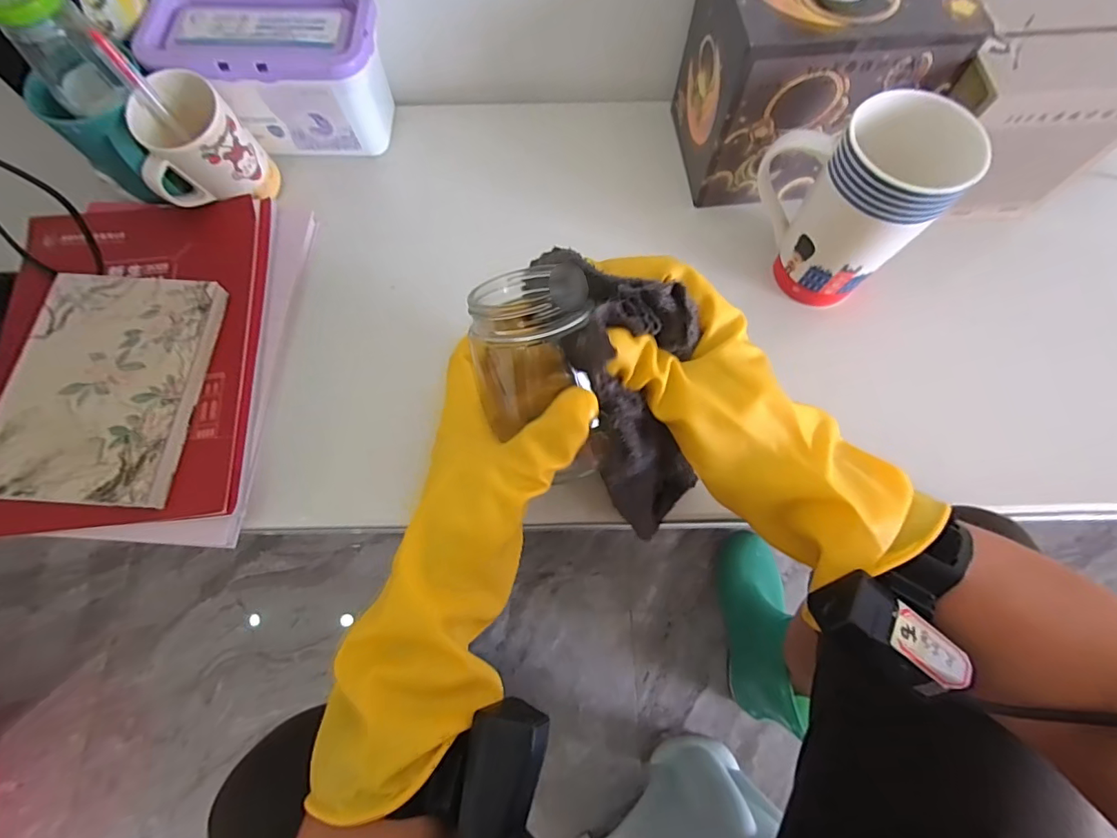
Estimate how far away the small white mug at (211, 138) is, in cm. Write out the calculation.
Endpoints: (157, 71), (261, 198)
Real size ≈ 13.9 cm
Size in the image = √((261 − 157)² + (198 − 71)²) = 164 px
Focal length ≈ 500 px
Distance = focal length × real size / size in the image = 500 × 13.9 / 164 = 42.4 cm
